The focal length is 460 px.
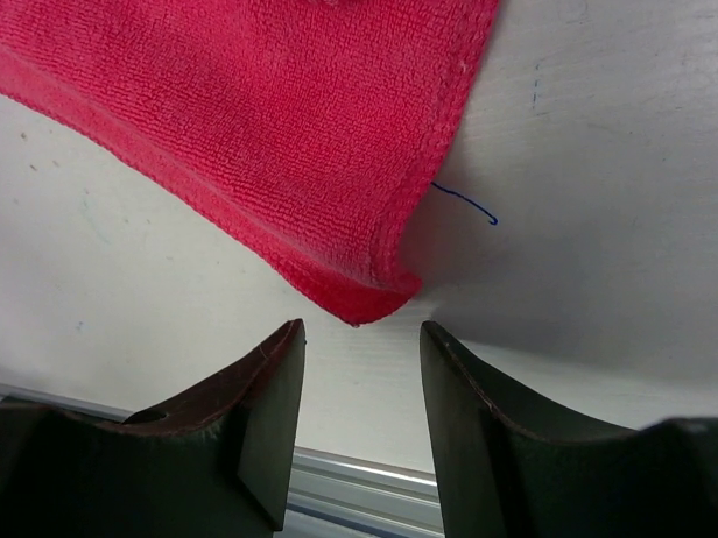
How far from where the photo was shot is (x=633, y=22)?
0.275 ft

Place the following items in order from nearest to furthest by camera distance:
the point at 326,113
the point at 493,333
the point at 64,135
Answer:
the point at 326,113 → the point at 493,333 → the point at 64,135

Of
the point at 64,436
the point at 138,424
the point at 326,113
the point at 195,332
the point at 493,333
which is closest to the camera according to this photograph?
the point at 64,436

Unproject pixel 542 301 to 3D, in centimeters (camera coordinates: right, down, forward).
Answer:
(5.2, 0.9, 12.8)

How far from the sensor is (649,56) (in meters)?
0.086

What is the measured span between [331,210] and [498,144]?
1.69 inches

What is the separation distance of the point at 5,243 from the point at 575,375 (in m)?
0.294

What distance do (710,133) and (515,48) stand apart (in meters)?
0.042

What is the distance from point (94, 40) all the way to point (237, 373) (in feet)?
0.322

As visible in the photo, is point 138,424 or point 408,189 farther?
point 408,189

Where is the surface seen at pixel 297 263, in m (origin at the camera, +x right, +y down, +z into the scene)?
(-0.021, -0.002, 0.155)

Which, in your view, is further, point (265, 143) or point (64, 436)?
point (265, 143)

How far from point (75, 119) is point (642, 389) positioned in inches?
8.12

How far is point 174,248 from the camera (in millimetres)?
189

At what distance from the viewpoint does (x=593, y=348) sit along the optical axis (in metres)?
0.129

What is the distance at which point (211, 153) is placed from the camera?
4.83 inches

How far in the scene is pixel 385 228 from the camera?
110 mm

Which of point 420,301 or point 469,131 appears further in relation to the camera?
point 420,301

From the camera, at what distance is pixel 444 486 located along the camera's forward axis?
0.347 feet

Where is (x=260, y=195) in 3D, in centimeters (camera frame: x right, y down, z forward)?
(-2.6, -1.9, 12.1)

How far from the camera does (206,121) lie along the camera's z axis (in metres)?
0.122

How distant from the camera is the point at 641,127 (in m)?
0.093

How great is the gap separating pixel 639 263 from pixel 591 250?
0.037ft
